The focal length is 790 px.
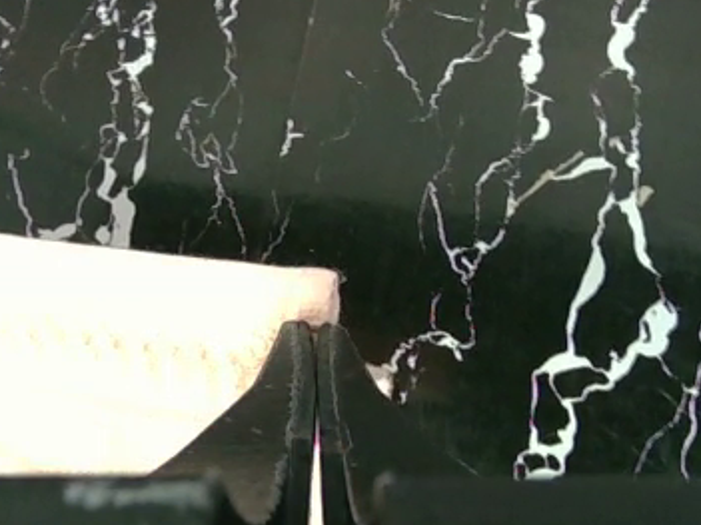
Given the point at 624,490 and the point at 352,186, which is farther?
the point at 352,186

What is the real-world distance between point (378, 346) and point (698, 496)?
10.68 inches

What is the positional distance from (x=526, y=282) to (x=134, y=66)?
19.5 centimetres

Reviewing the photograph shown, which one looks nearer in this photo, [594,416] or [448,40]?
[594,416]

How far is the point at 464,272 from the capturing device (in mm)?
302

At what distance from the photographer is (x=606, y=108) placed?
0.981 ft

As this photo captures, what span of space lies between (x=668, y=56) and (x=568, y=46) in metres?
0.037

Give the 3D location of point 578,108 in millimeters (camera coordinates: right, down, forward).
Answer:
(87, -59, 301)

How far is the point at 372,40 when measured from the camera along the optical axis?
12.72 inches

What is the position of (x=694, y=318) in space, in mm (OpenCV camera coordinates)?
(122, 20, 282)

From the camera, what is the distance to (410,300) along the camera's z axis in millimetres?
305

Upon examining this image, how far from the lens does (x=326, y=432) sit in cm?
9.4

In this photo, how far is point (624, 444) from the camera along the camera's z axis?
28.1cm

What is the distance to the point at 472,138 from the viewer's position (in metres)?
0.309

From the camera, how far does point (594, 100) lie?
0.985ft

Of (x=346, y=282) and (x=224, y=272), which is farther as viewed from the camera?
(x=346, y=282)

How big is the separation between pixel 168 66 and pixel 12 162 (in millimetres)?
86

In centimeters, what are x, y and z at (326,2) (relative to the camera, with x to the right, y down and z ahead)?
(-1.0, -11.1, 33.0)

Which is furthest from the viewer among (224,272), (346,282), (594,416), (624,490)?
(346,282)

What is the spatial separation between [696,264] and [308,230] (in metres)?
0.146

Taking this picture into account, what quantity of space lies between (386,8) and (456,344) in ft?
0.463

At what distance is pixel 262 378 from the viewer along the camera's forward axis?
4.50 inches

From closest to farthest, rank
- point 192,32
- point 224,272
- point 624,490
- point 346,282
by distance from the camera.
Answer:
point 624,490
point 224,272
point 346,282
point 192,32
